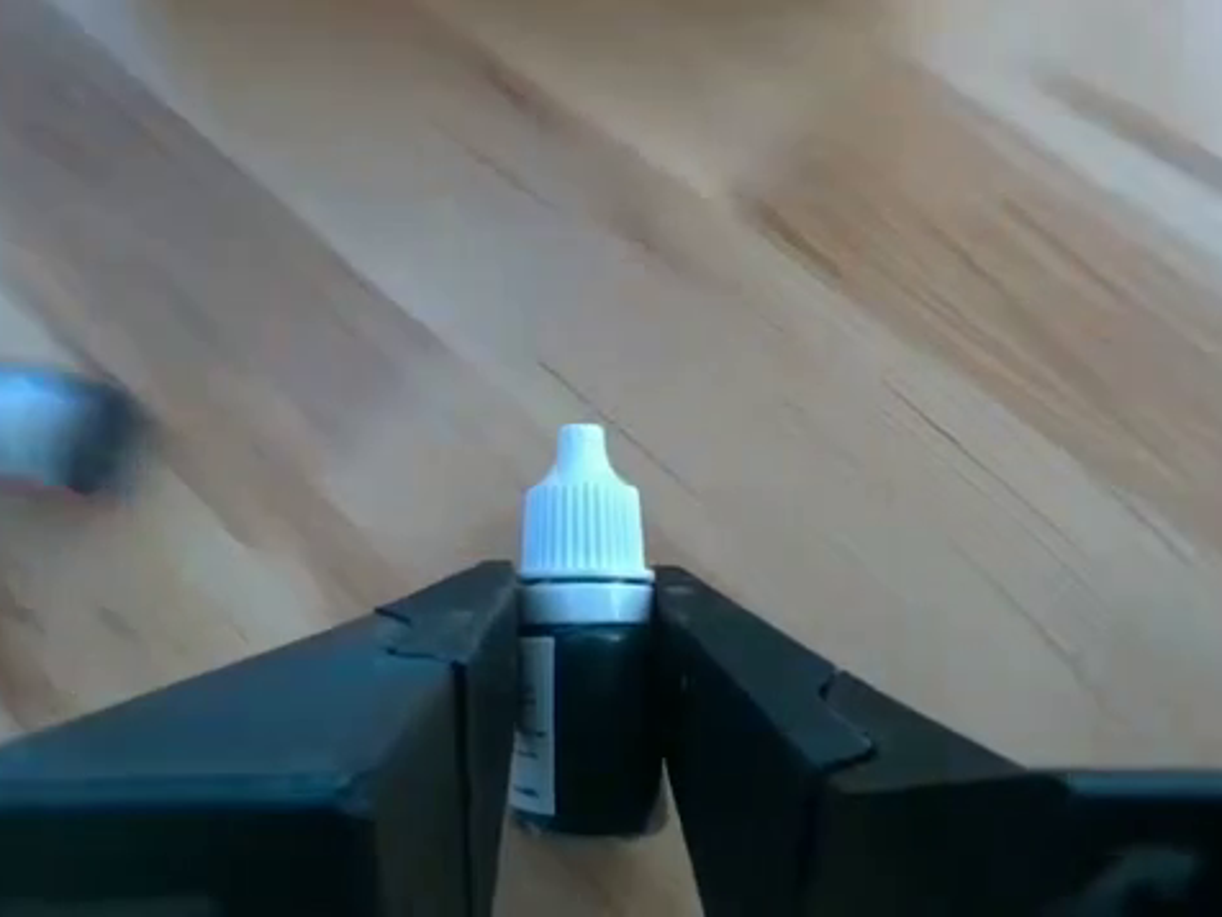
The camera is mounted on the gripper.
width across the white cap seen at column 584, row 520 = 1.4 cm
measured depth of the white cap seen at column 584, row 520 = 9.9 cm
